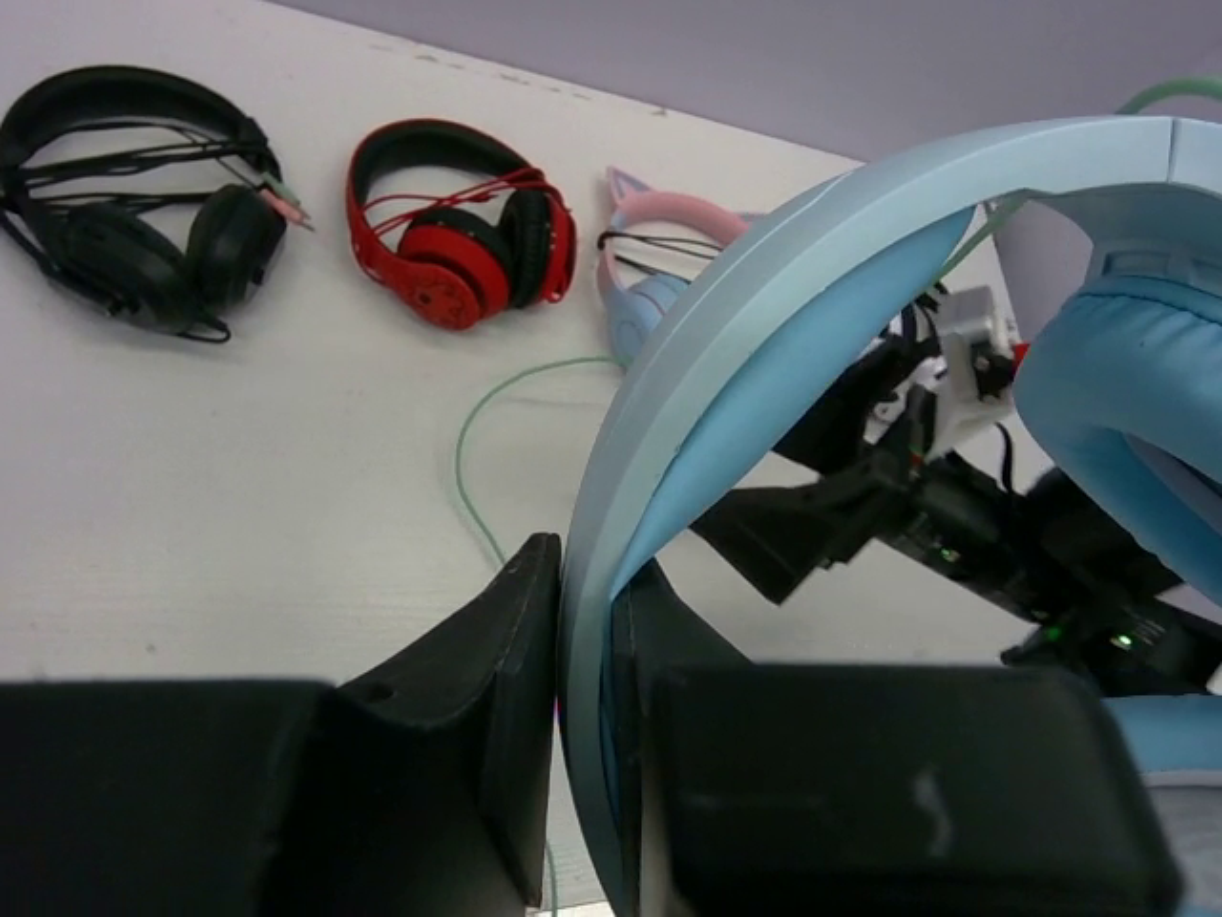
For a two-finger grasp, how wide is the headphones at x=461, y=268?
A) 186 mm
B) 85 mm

A

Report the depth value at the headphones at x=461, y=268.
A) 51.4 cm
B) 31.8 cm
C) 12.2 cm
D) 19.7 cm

A

